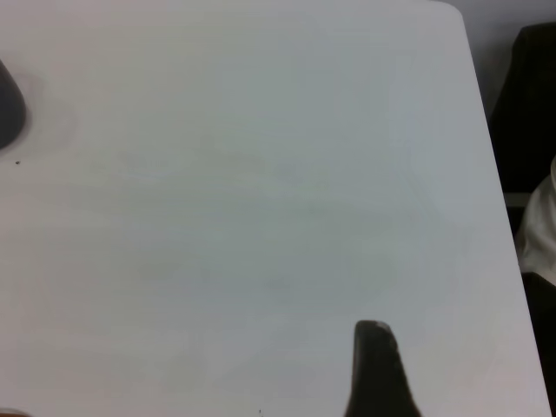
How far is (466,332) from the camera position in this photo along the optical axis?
499mm

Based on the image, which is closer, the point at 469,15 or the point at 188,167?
the point at 188,167

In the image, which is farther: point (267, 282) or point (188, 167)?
point (188, 167)

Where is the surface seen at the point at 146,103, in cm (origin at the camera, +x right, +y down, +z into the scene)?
(-14.7, -12.7, 61.6)

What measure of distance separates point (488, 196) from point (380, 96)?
0.177m

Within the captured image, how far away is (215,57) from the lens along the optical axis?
2.181 ft

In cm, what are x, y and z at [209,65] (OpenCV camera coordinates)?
(-7.9, -18.3, 65.7)

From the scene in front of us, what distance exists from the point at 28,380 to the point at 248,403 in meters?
0.185

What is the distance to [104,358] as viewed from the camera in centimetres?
46.1

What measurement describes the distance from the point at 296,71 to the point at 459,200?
0.828 feet

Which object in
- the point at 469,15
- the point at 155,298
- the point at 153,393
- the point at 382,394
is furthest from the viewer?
the point at 469,15

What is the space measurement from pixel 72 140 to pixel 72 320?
208 millimetres

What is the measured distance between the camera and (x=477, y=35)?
0.877 m

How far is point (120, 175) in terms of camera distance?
22.08 inches

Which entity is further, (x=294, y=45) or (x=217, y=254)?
(x=294, y=45)

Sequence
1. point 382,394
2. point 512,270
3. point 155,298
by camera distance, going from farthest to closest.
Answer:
point 512,270 → point 155,298 → point 382,394

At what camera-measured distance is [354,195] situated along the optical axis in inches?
22.47

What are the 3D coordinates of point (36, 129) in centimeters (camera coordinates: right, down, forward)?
(-25.9, -9.1, 58.4)

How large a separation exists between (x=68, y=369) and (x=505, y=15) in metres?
0.800

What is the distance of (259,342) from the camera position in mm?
478

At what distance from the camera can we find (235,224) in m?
0.541

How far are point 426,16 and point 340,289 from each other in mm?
440

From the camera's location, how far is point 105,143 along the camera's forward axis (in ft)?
1.907
